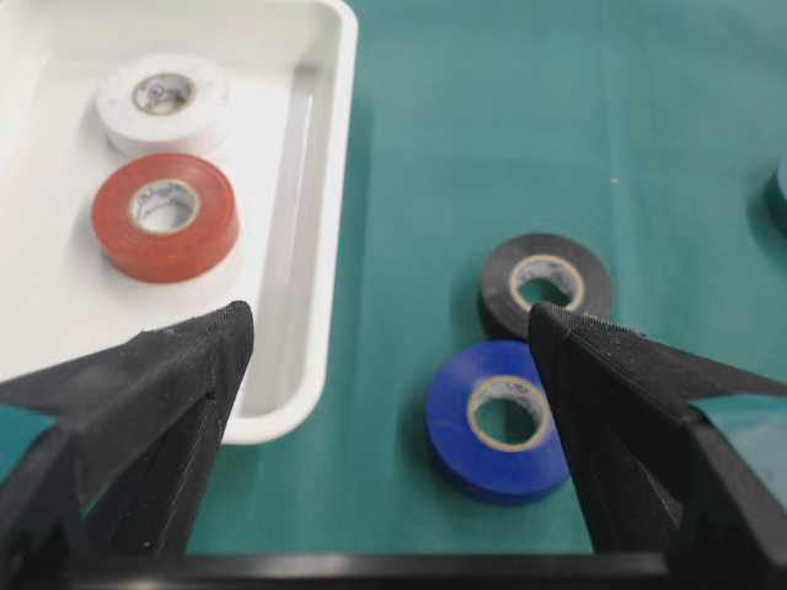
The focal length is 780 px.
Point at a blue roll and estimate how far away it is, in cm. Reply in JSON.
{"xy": [498, 472], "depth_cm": 34.2}
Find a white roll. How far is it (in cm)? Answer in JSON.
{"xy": [165, 103], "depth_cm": 47.2}
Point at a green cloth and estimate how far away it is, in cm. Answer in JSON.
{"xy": [619, 125], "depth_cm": 48.4}
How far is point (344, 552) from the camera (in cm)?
34.3
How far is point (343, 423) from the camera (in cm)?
37.4
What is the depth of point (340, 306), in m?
0.409
